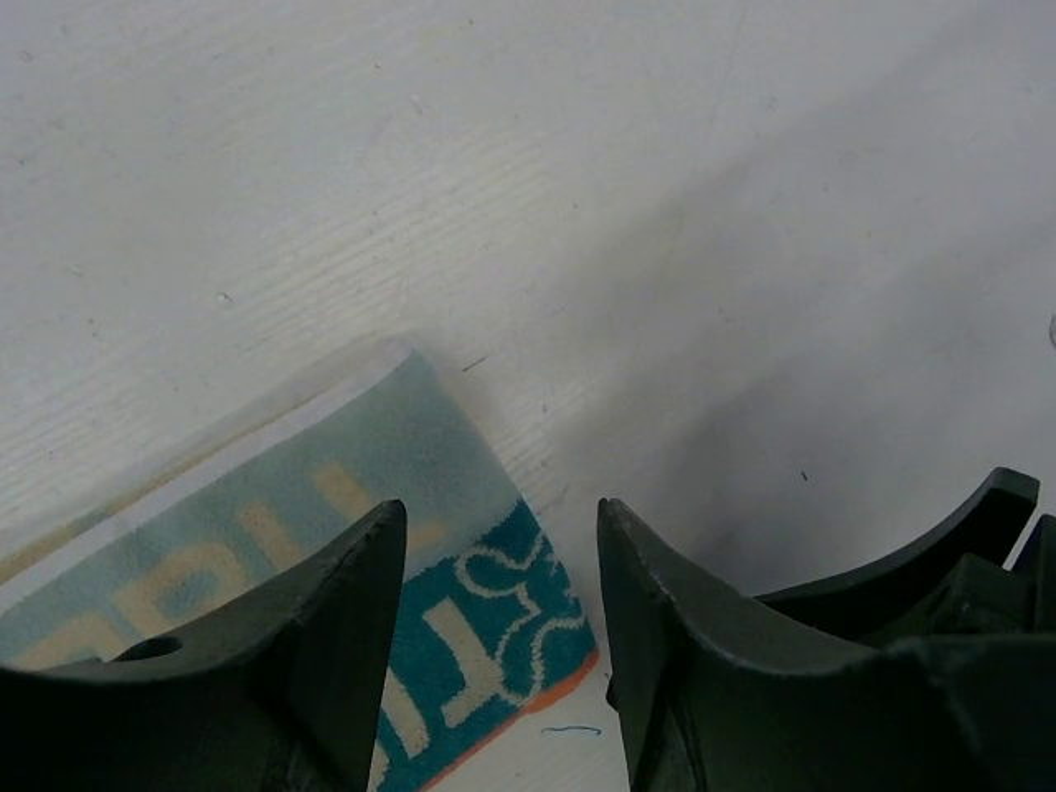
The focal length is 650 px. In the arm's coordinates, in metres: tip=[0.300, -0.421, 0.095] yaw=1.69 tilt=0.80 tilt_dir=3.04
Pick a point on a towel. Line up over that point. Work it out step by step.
Towel: at (492, 642)
Going straight down, the gripper lands at: (465, 462)
Offset right in the image ≈ 0.009 m
Offset up in the image ≈ -0.061 m
Image right, in the arm's axes = (cos(yaw), sin(yaw)) = (cos(1.69), sin(1.69)) = (-0.119, 0.993)
Image up, in the arm's axes = (-sin(yaw), cos(yaw)) = (-0.993, -0.119)
Move = offset right × image right + offset up × image up = 0.009 × (-0.119, 0.993) + (-0.061) × (-0.993, -0.119) = (0.060, 0.016) m
New position = tip + move = (0.300, -0.421) + (0.060, 0.016) = (0.360, -0.405) m
Distance to move = √(0.060² + 0.016²) = 0.062 m
Already lined up (within 0.02 m)? 0.062 ≥ 0.02, so no
